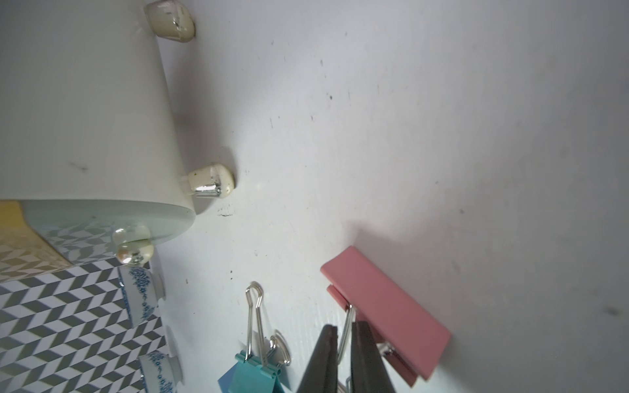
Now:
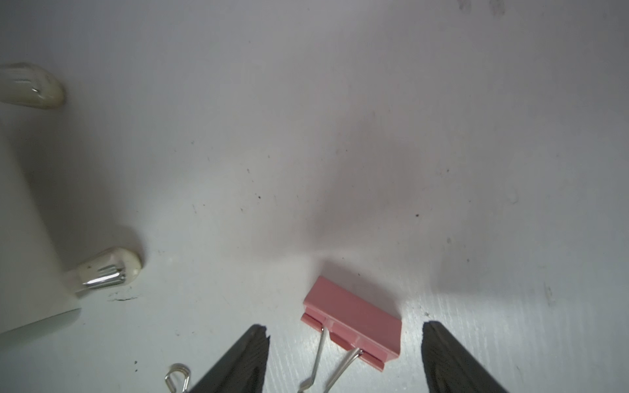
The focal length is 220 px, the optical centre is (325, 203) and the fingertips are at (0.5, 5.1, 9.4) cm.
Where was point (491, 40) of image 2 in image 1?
out of view
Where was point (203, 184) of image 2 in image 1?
[279, 93]
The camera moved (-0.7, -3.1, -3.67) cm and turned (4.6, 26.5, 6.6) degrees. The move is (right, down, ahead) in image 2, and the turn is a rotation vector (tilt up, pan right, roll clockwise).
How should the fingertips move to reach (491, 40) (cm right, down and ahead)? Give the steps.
Match in image 1: out of view, so can't triangulate
Depth ≈ 9.6 cm
Right of the camera ≈ 7.2 cm
Down from the camera ≈ -6.6 cm
From the fingertips = (right, down, depth) − fingertips = (7.2, -6.6, 9.6) − (0.5, 5.1, 9.4) = (6.7, -11.7, 0.2) cm
Between the fingers? no
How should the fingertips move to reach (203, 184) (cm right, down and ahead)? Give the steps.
Match in image 1: (279, 93)
Lens distortion: small
Without the rotation = (279, 93) rotated by (-4.6, -26.5, -6.6) degrees = (141, 103)
Disparity in y = 103 − 184 = -81 px
Pixels from centre = 103 − 203 = -100 px
Depth = (focal length × move down − pixels from centre × move ahead) ÷ disparity = (220 × (-3.1) − (-100) × (-3.67)) ÷ (-81) = (-682 − 367) ÷ (-81) = -1049 ÷ (-81) = 13.0 cm
Right of the camera = (x − centre x) × depth ÷ focal length = (203 − 325) × 13.0 ÷ 220 = -7.2 cm
Down from the camera = (y − centre y) × depth ÷ focal length = (184 − 203) × 13.0 ÷ 220 = -1.1 cm
From the fingertips = (right, down, depth) − fingertips = (-7.2, -1.1, 13.0) − (0.5, 5.1, 9.4) = (-7.7, -6.2, 3.6) cm
Between the fingers? no
